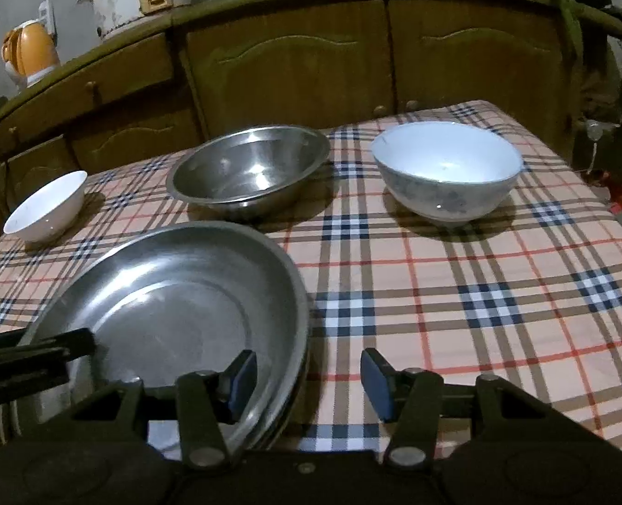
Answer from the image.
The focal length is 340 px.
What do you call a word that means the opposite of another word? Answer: An antonym
Tell me if pixel (526, 352) is farther away than pixel (511, 289). Answer: no
Depth ordering question: pixel (278, 103) in front of the table at (512, 301) relative to the camera? Answer: no
Please tell me the depth of the wooden cabinet at (286, 66) as seen from the camera. Answer: 56 cm
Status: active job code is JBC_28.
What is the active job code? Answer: JBC_28
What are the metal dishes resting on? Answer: The covered table
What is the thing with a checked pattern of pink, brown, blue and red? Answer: It is a plaid tablecloth.
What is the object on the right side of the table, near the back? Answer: A white bowl
